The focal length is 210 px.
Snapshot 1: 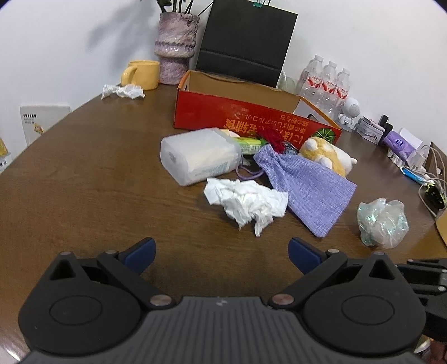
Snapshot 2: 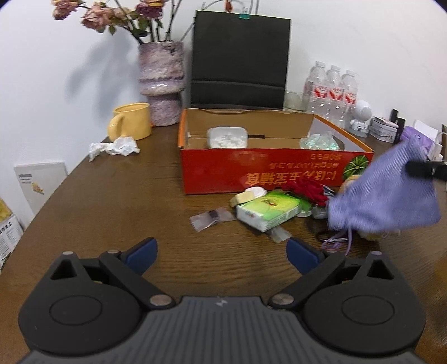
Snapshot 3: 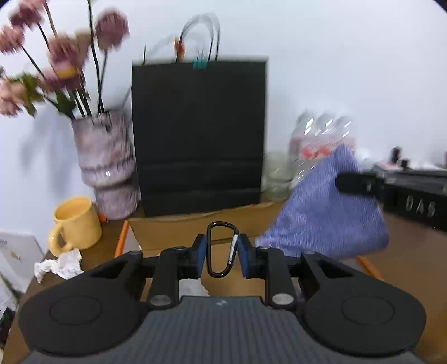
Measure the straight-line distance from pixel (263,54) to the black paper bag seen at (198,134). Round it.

10 inches

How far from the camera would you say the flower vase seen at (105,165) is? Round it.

14 inches

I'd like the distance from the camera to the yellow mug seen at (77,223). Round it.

13 inches

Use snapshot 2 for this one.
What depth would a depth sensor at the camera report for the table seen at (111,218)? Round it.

10 inches

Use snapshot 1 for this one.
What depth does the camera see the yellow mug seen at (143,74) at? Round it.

19 inches

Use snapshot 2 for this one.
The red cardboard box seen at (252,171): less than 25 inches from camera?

yes

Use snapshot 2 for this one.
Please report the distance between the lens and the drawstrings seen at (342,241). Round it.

9 inches

